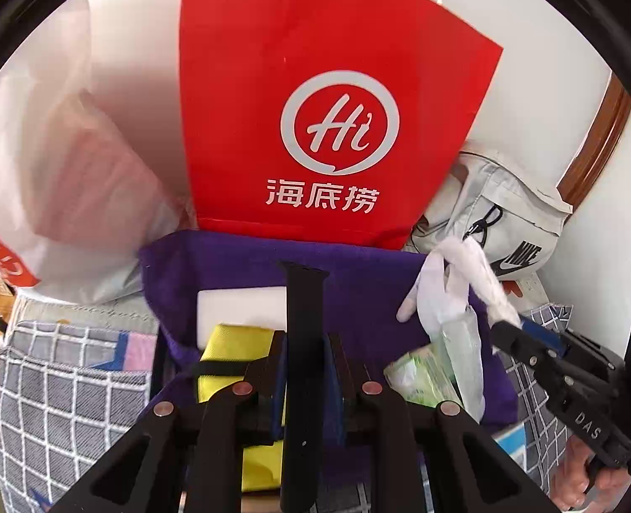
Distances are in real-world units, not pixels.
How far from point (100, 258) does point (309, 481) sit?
0.202m

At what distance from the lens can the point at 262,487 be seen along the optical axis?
3.92 inches

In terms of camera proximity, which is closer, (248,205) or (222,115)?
(222,115)

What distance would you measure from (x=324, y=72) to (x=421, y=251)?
263 mm

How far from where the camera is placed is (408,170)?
7.93 inches

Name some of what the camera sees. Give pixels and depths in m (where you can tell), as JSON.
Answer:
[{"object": "bed", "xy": [71, 385]}, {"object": "black strap", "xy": [303, 339], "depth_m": 0.119}, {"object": "purple cloth", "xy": [364, 284], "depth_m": 0.268}]

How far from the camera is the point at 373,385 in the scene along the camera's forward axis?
0.261ft

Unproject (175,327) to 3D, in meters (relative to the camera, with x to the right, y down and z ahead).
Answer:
(-0.103, 0.051, 0.165)

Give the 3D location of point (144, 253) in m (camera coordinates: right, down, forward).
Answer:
(-0.140, -0.005, 0.178)

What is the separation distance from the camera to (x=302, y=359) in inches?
4.50

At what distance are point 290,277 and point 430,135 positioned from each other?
156mm

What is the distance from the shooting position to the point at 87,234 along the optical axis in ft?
0.408

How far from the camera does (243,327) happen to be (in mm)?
156

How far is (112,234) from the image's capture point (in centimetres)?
14.9

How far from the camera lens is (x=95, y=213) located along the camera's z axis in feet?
0.418

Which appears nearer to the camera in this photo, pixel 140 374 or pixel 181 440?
pixel 181 440

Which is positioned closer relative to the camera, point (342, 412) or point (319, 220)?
point (342, 412)

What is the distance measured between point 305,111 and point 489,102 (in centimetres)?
30.8
